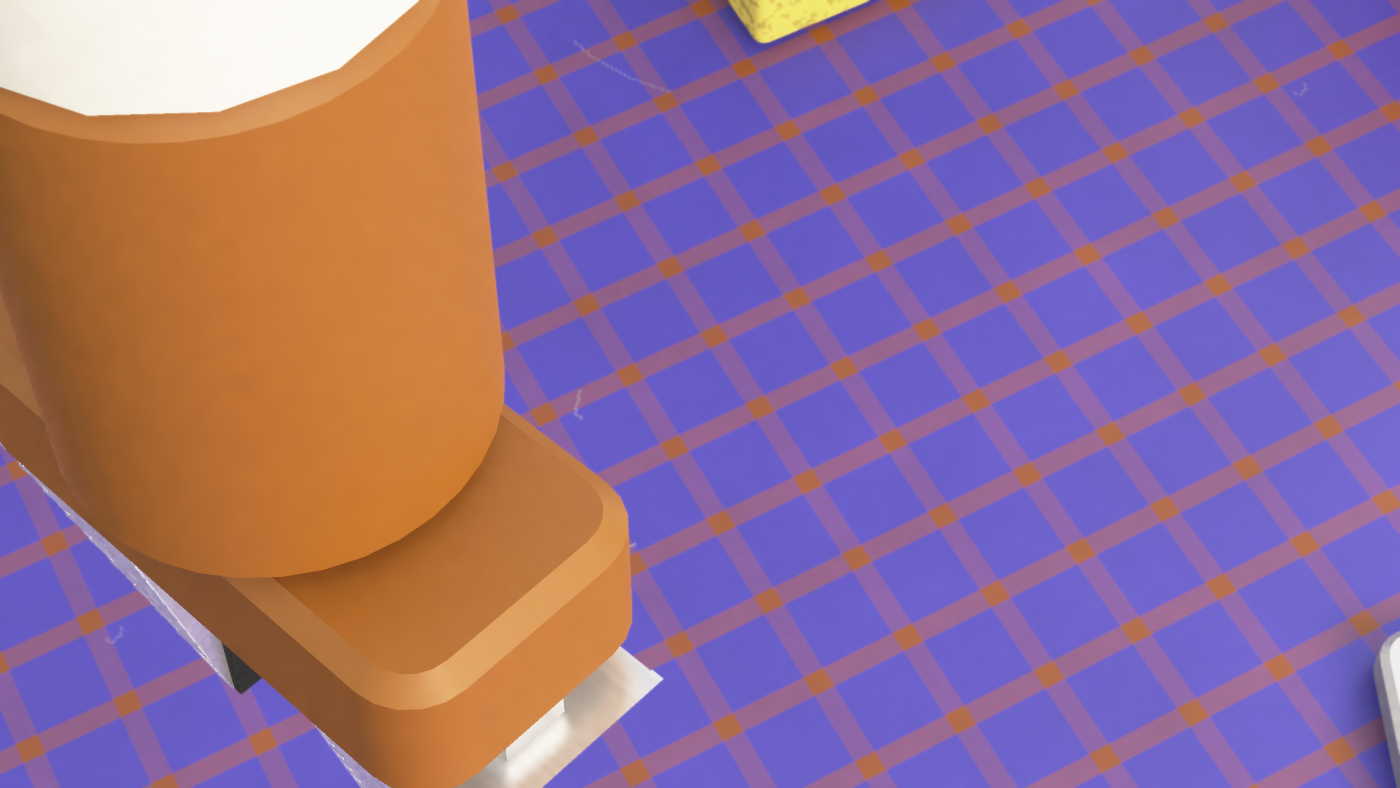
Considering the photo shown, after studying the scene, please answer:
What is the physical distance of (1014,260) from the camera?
2.355 ft

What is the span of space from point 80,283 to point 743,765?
39.5cm

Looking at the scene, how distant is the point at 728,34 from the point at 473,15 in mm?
77

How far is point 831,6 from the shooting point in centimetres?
75.9

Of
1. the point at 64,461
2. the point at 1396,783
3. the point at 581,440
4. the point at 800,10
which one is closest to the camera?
the point at 64,461

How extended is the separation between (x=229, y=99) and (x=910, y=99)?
1.701ft

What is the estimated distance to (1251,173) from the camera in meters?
0.732

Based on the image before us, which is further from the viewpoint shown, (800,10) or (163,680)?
(800,10)

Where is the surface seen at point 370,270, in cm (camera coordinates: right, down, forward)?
(-3.5, -1.3, 27.1)

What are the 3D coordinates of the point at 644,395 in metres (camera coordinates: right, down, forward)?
(-0.015, 0.000, 0.697)

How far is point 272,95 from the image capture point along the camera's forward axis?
0.248 m

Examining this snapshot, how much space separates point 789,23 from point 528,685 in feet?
1.536

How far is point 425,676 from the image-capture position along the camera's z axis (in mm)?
299

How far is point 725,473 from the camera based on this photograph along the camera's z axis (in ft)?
2.242

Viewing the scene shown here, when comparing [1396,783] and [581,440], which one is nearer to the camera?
[1396,783]

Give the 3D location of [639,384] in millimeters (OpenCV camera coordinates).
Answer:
(-17, -3, 698)

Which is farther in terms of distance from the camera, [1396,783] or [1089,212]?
[1089,212]

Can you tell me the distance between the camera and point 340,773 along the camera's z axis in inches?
25.19

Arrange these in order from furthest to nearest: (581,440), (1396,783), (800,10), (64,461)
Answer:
(800,10) → (581,440) → (1396,783) → (64,461)

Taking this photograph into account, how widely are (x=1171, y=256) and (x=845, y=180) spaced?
0.095 m

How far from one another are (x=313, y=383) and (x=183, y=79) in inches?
1.87

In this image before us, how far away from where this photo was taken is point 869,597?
0.663 metres

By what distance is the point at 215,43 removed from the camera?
0.238 m
